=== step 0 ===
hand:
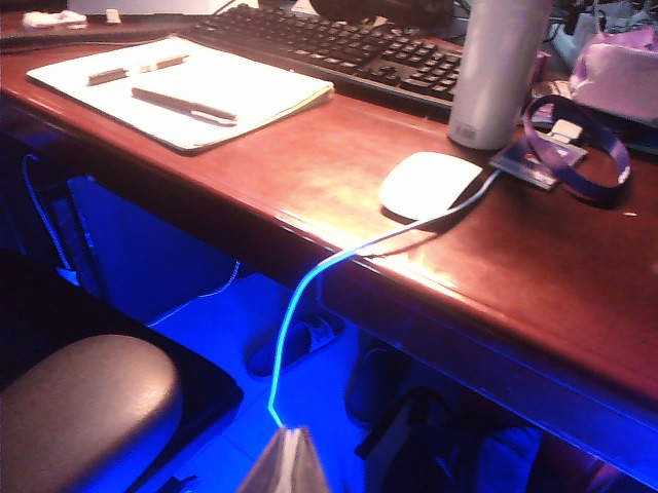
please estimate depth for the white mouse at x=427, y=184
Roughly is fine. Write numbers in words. fifteen inches
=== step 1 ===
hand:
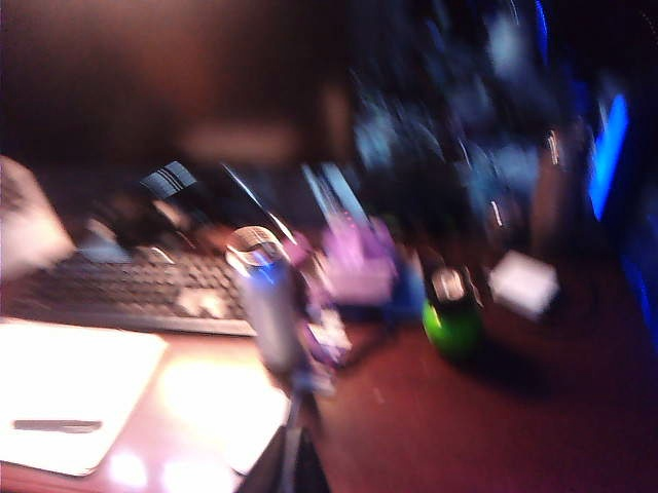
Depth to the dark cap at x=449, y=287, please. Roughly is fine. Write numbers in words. twenty-four inches
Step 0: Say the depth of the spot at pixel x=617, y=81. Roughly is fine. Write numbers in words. nineteen inches
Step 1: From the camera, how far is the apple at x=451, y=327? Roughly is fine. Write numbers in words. twenty-five inches
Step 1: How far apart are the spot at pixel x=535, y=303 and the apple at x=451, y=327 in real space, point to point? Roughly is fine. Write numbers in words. six inches
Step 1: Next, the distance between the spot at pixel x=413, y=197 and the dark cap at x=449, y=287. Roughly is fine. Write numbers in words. fourteen inches
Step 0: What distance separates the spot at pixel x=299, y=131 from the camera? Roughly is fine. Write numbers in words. nineteen inches
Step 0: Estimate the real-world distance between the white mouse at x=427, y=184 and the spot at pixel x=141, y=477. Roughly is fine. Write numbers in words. fourteen inches
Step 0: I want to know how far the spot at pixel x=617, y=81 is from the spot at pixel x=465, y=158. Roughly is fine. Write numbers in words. seven inches
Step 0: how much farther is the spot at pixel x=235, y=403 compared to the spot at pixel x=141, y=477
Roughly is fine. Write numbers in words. four inches
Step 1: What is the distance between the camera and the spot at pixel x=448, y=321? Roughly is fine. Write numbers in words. twenty-five inches
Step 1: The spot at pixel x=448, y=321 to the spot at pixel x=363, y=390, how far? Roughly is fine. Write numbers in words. six inches
